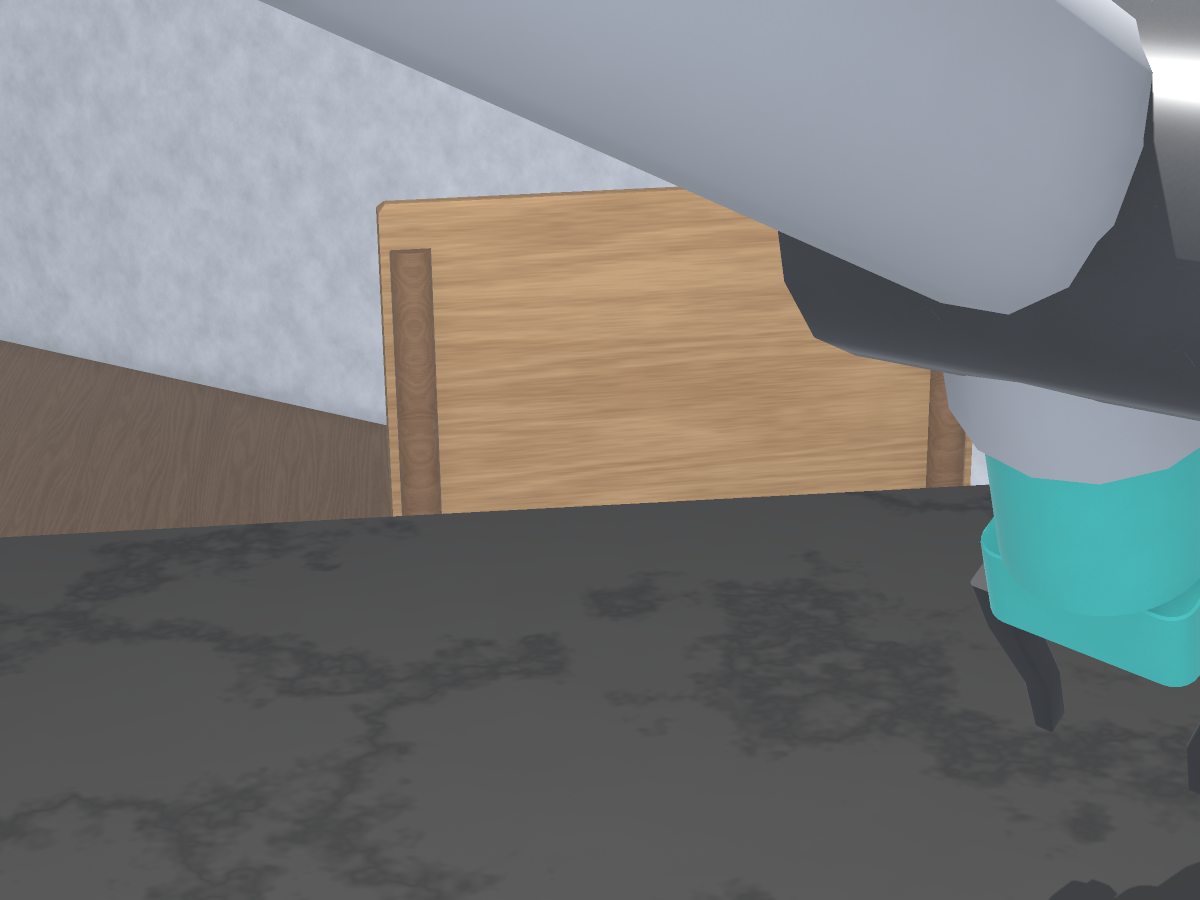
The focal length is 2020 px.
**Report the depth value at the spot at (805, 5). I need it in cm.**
35.8 centimetres

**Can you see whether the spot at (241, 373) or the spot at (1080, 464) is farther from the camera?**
the spot at (241, 373)

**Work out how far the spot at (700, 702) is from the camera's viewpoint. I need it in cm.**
92.9 centimetres

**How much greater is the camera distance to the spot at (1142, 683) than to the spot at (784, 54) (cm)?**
58.1 centimetres

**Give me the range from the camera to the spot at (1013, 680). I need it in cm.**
94.7 centimetres

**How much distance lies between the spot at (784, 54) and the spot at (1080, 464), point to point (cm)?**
21.8 centimetres

